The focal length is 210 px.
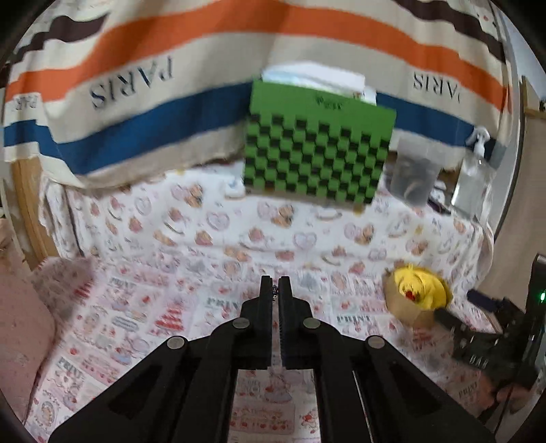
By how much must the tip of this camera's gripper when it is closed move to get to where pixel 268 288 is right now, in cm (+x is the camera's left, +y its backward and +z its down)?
(0.2, 2.1, -0.2)

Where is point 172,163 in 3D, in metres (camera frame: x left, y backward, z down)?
(0.145, -0.273, -0.094)

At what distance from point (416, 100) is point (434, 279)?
342 mm

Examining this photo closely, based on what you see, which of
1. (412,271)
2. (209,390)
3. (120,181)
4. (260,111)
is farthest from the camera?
(412,271)

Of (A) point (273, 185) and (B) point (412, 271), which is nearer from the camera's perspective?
(A) point (273, 185)

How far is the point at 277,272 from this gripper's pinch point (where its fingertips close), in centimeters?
20.1

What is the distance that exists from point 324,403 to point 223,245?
0.985ft

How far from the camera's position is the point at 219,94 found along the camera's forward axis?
0.770 feet

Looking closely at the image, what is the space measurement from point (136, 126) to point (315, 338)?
0.306m

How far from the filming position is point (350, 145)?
223 millimetres

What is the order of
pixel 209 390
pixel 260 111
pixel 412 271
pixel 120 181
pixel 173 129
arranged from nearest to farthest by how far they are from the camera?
pixel 209 390 → pixel 260 111 → pixel 173 129 → pixel 120 181 → pixel 412 271

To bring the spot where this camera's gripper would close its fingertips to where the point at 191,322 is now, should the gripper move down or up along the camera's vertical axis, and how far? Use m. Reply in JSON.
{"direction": "down", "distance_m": 0.081}

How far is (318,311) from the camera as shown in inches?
10.59

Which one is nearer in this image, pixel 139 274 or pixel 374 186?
pixel 374 186

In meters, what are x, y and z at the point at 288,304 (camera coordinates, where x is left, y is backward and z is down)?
(-0.008, -0.095, 0.037)

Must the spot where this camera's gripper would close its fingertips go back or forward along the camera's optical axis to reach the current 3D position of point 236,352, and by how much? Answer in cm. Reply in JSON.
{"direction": "back", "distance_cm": 6.2}

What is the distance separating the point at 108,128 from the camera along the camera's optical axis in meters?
0.200

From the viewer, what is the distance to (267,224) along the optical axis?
0.305 meters

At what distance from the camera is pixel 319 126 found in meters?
0.215

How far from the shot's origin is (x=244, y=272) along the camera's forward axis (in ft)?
1.047

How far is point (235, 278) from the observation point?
0.302 metres

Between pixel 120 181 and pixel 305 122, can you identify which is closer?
pixel 305 122

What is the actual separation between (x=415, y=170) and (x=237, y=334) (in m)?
0.351

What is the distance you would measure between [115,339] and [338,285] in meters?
0.335

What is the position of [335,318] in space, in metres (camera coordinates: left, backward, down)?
(-0.088, -0.261, 0.126)

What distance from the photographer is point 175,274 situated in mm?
292

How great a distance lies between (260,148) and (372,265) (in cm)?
27.5
